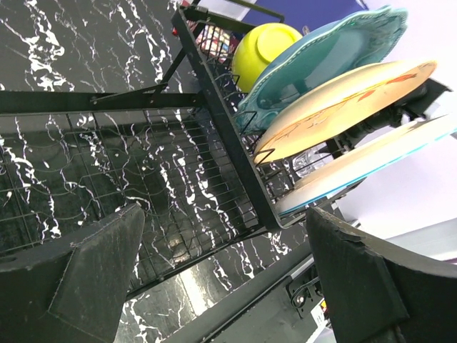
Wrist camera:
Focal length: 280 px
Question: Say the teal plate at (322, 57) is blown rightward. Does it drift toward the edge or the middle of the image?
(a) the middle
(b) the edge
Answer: b

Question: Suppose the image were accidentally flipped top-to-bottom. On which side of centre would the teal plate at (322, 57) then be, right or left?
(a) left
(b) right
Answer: b

